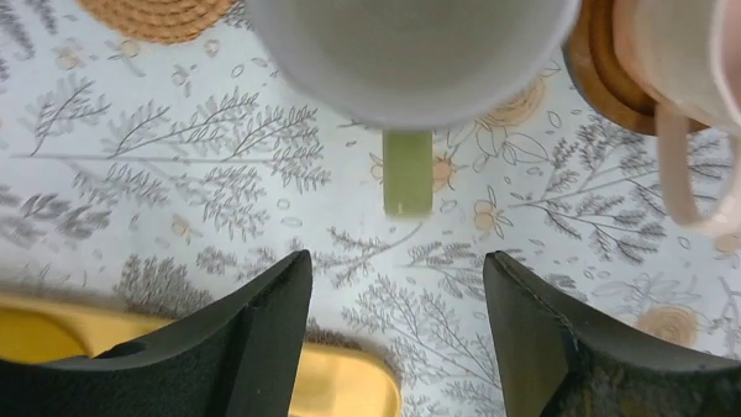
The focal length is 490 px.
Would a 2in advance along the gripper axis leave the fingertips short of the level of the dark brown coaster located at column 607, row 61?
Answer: Yep.
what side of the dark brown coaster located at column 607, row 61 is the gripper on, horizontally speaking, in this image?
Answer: Left.
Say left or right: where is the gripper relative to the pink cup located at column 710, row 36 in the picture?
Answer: Left.
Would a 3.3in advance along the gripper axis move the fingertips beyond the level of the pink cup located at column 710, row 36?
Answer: Yep.
